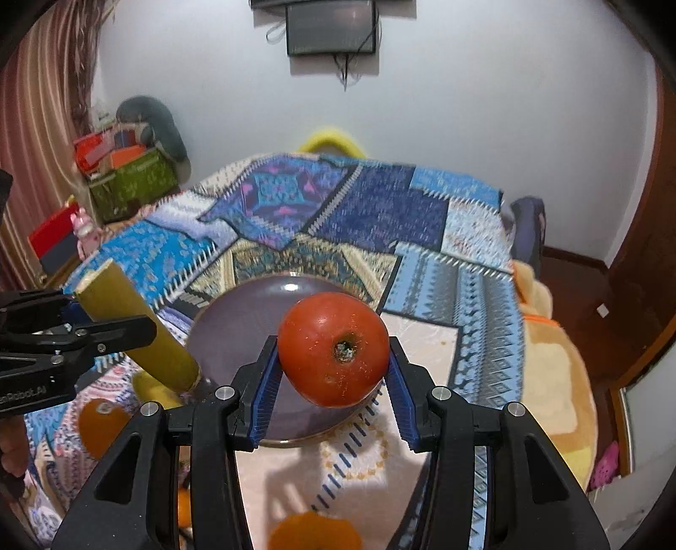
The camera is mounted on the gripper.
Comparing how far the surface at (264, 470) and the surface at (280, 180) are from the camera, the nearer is the surface at (264, 470).
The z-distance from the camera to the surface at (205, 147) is 125.4 cm.
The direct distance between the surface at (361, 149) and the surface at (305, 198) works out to 86.5 cm.
